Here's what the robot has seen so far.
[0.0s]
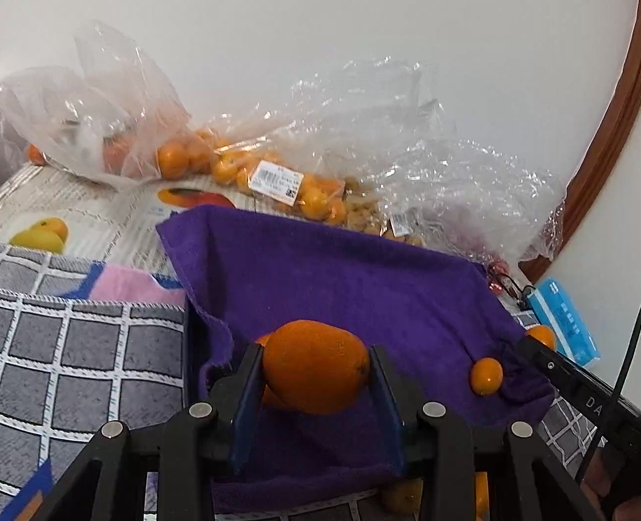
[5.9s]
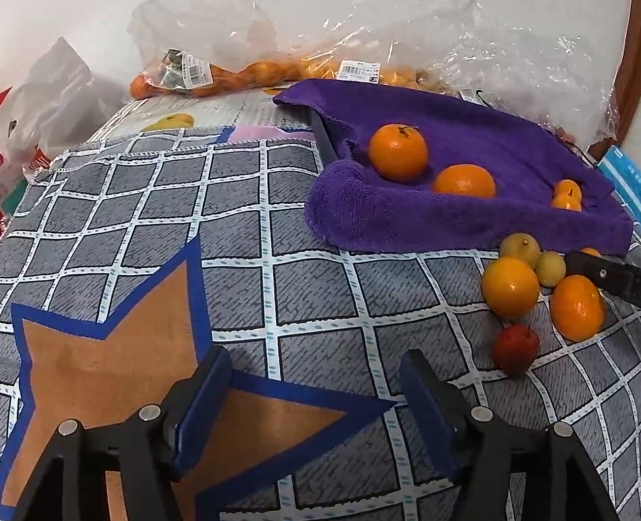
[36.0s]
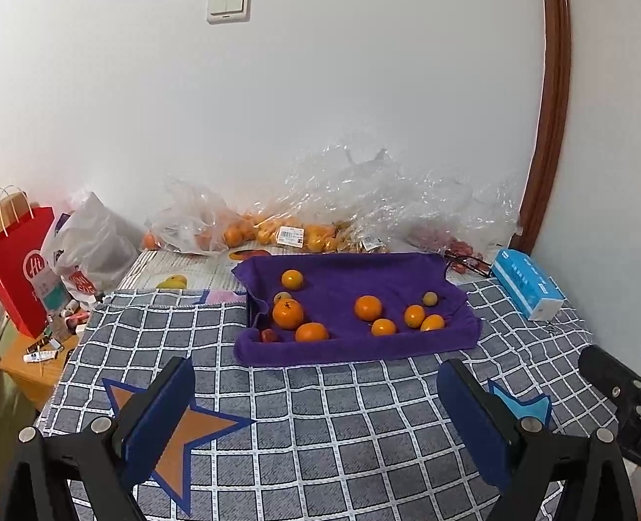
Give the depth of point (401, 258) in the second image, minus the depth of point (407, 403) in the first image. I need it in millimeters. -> 87
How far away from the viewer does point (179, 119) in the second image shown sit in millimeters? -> 263
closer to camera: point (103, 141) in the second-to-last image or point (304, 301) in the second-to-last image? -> point (304, 301) in the second-to-last image
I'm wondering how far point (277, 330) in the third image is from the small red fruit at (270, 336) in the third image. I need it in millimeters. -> 38
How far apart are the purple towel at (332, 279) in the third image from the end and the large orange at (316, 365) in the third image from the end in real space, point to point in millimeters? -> 175
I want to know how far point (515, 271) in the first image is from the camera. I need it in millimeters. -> 547
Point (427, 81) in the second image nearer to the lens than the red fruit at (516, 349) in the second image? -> No.
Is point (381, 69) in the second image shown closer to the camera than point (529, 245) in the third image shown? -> Yes.
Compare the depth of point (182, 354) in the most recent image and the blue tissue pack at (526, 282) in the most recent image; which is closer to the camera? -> point (182, 354) in the most recent image
